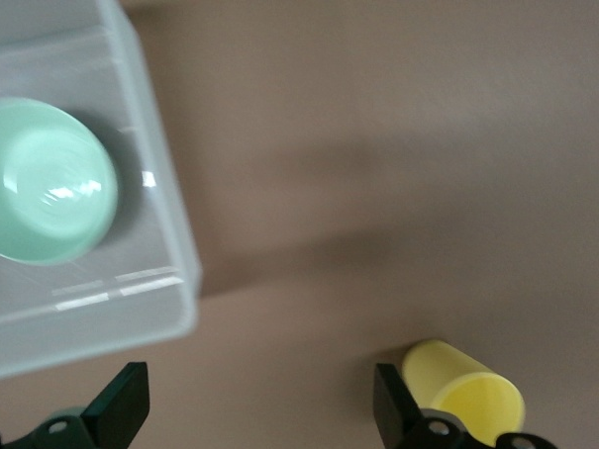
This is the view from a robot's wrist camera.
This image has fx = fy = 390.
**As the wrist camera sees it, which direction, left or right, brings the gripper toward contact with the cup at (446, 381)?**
right

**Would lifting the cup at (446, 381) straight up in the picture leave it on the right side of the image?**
yes

